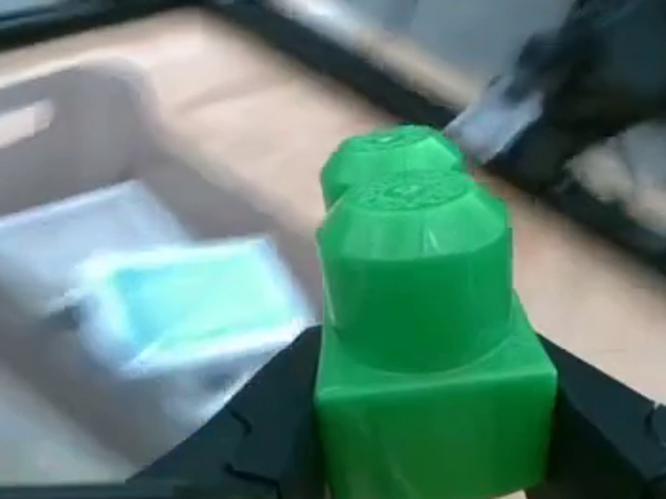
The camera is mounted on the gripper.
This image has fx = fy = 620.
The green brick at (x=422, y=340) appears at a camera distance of 78 mm.
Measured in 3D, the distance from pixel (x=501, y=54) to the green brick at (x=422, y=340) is 3131 mm.
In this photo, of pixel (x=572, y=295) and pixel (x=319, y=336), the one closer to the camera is pixel (x=319, y=336).
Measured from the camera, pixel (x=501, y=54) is 2944 mm away.
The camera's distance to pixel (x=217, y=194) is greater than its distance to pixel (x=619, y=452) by 275 mm.
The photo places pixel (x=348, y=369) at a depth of 82 mm.
